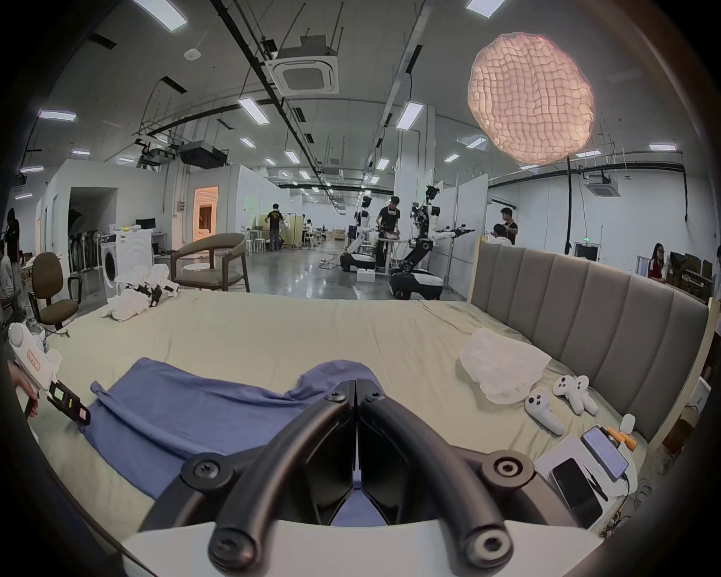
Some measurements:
[request] Tell me how far into the scene the spot at pixel (x=418, y=191) sits, measured from the camera. [metres] A rough figure will do. Just the number.
[reply] 5.5
[request] Judge whether the spot at pixel (x=400, y=449) lies more than 0.1 m away from the camera. (yes/no)
[reply] no
[request] Quick one: how much further out is the spot at pixel (x=254, y=295) than the spot at pixel (x=361, y=359), in metres? A rough figure will do. Just the number.
[reply] 0.4
[request] Tell which is farther away: the spot at pixel (x=424, y=206) or the spot at pixel (x=178, y=243).
[reply] spot at pixel (x=178, y=243)
